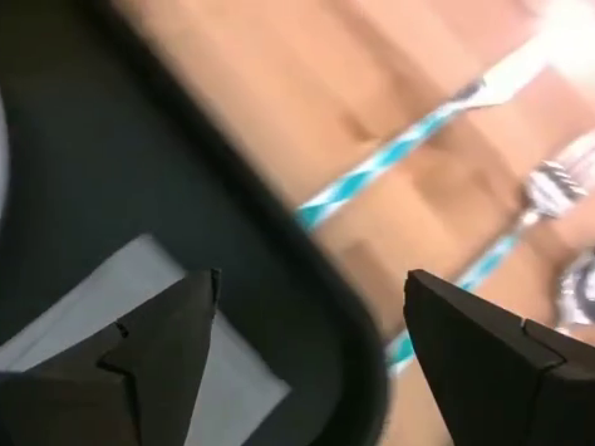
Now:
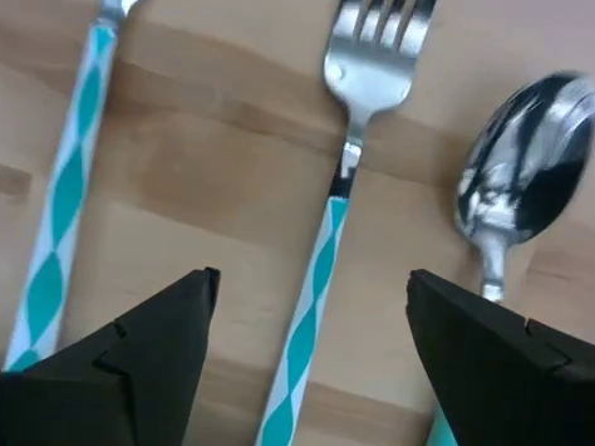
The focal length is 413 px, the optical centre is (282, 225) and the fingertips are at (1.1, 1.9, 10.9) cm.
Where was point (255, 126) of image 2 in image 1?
[481, 186]
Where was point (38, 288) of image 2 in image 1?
[344, 183]
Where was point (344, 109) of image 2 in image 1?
[526, 201]
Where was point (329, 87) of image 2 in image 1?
[524, 188]
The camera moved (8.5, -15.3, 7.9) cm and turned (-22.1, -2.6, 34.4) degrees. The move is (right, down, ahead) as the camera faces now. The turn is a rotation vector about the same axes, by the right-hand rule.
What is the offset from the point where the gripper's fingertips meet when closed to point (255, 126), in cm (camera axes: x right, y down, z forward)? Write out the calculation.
Match in image 1: (481, 186)
Lens distortion: small
Corrected for the turn = (481, 186) rotated by (22.1, 2.6, -34.4) degrees = (421, -126)
Parallax in y = -126 − 126 = -252 px
Pixels from centre = -126 − 225 = -351 px
Depth = (focal length × move down − pixels from centre × move ahead) / parallax = (413 × (-15.3) − (-351) × 7.9) / (-252) = (-6318.9 − (-2772.9)) / (-252) = -3546 / (-252) = 14.1 cm
Right of the camera = (x − centre x) × depth / focal length = (255 − 282) × 14.1 / 413 = -0.9 cm
Down from the camera = (y − centre y) × depth / focal length = (126 − 225) × 14.1 / 413 = -3.4 cm
From the fingertips = (right, down, depth) − fingertips = (-0.9, -3.4, 14.1) − (1.1, 1.9, 10.9) = (-2.0, -5.3, 3.2) cm
Between the fingers? no
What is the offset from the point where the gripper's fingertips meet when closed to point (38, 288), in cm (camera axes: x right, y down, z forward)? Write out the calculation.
Match in image 1: (344, 183)
Lens distortion: small
Corrected for the turn = (344, 183) rotated by (22.1, 2.6, -34.4) degrees = (281, -24)
Parallax in y = -24 − 288 = -312 px
Pixels from centre = -24 − 225 = -249 px
Depth = (focal length × move down − pixels from centre × move ahead) / parallax = (413 × (-15.3) − (-249) × 7.9) / (-312) = (-6318.9 − (-1967.1)) / (-312) = -4351.8 / (-312) = 13.9 cm
Right of the camera = (x − centre x) × depth / focal length = (38 − 282) × 13.9 / 413 = -8.2 cm
Down from the camera = (y − centre y) × depth / focal length = (288 − 225) × 13.9 / 413 = 2.1 cm
From the fingertips = (right, down, depth) − fingertips = (-8.2, 2.1, 13.9) − (1.1, 1.9, 10.9) = (-9.3, 0.2, 3.0) cm
Between the fingers? no
